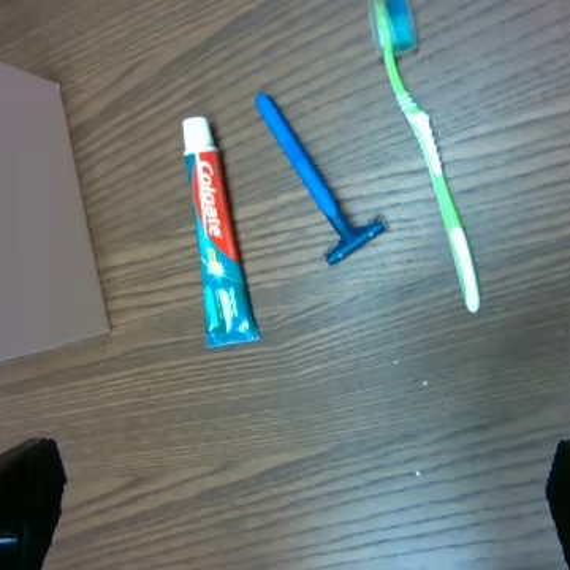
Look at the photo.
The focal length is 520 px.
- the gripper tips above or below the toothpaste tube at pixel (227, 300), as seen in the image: Below.
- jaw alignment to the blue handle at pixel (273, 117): Left: 2 centimeters; up: 3 centimeters.
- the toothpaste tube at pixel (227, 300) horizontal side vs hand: Left.
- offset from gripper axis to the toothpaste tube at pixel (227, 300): Left: 5 centimeters; down: 8 centimeters.
